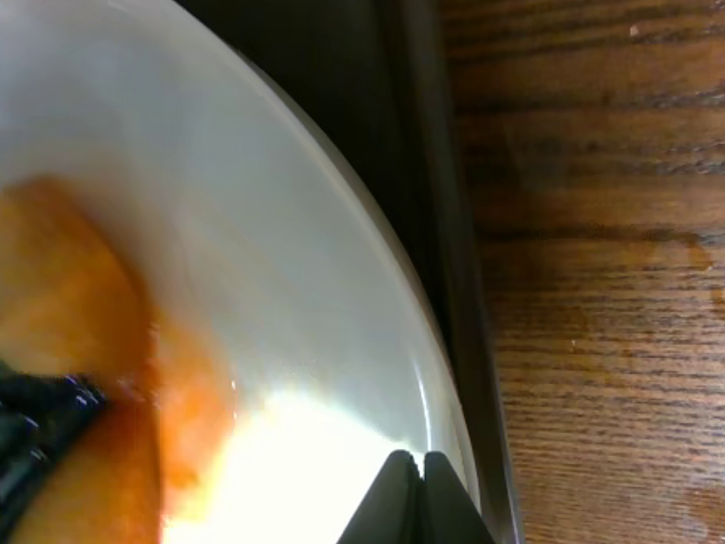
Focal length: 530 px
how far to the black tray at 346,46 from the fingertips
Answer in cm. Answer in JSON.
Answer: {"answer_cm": 7.5}
